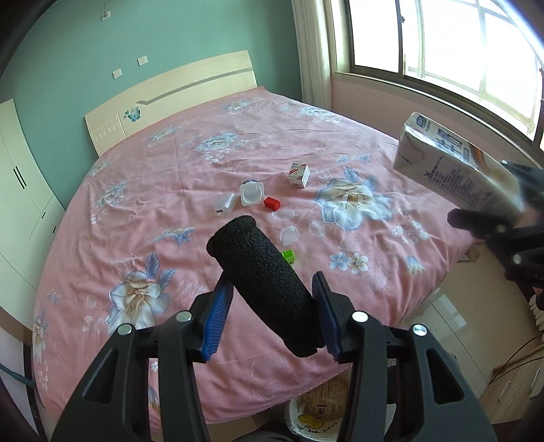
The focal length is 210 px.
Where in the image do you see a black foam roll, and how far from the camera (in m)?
(262, 282), 0.101 m

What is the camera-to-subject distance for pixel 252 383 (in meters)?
0.283

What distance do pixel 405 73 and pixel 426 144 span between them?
5.930 feet

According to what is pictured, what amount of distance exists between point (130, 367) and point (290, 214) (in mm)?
490

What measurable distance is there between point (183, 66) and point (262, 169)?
1718 mm

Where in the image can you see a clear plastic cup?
(251, 194)

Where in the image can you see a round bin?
[320,415]

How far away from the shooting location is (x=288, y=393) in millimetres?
305

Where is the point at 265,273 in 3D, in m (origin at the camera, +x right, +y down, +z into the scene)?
(-0.005, 0.024, 0.103)

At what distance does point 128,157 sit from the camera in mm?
1134

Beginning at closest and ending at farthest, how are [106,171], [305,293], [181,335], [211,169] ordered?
[181,335] < [305,293] < [211,169] < [106,171]

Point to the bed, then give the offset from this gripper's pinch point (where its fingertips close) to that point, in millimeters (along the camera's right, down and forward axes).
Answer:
(170, 177), offset (-430, -237, 640)

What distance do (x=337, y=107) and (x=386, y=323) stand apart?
2.043m

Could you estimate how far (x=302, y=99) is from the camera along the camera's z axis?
2.054 m

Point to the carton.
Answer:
(452, 170)

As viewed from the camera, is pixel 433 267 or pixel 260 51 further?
pixel 260 51

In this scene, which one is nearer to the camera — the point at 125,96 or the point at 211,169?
the point at 211,169

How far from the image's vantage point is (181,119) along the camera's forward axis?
1.457 metres

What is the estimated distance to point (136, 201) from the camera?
69.5 centimetres

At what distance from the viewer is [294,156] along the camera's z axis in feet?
2.372

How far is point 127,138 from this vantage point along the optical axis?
59.18 inches

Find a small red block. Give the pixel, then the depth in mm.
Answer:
(272,203), 542 mm

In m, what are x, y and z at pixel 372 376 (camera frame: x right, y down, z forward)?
(0.030, 0.047, 0.047)
